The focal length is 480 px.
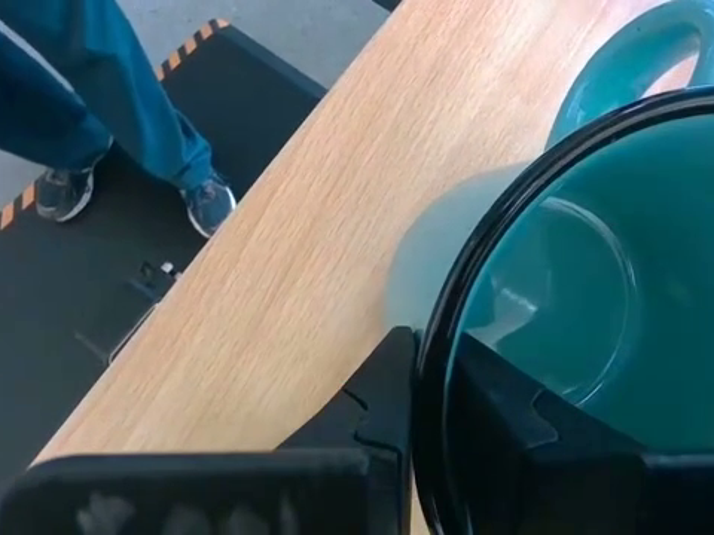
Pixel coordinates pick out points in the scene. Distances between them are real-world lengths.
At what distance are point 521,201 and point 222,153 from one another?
1257 mm

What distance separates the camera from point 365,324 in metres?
0.196

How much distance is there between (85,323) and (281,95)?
2.458 ft

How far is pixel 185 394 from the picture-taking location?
0.607ft

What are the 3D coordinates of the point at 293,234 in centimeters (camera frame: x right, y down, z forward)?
(-2.6, -1.4, 20.4)

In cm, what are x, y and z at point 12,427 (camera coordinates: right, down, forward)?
(-76.7, 35.8, 112.9)

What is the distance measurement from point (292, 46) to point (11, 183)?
2.657ft

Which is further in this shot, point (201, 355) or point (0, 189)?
point (0, 189)

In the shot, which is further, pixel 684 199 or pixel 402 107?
pixel 402 107

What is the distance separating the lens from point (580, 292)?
13.4 centimetres

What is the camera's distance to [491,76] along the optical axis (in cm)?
22.7

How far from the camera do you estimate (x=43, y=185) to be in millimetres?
1253

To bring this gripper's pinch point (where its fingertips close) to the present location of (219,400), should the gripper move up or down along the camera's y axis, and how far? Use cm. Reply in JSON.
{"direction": "down", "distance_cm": 3.1}

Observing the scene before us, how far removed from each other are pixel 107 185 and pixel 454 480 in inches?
54.63

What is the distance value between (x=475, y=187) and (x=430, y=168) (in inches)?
0.87

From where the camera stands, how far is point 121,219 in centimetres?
125.7

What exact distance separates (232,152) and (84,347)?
58.4 cm

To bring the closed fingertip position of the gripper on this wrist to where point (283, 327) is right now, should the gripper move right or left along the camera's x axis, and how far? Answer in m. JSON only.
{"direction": "left", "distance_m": 0.047}

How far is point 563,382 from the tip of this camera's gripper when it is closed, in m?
0.052

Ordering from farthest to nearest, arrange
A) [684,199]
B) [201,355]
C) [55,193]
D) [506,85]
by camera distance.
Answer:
[55,193]
[506,85]
[201,355]
[684,199]

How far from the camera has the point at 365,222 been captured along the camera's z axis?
20.8 cm

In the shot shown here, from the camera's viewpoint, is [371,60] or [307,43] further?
[307,43]

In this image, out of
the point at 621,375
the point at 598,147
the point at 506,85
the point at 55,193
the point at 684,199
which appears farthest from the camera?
the point at 55,193

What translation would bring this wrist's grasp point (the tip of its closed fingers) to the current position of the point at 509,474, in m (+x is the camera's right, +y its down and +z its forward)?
(0.002, 0.010, -0.043)

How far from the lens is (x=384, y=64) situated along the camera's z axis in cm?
22.4

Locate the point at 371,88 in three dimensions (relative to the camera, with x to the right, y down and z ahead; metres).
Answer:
(0.007, -0.082, 0.221)

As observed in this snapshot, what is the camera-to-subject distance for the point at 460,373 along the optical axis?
85mm
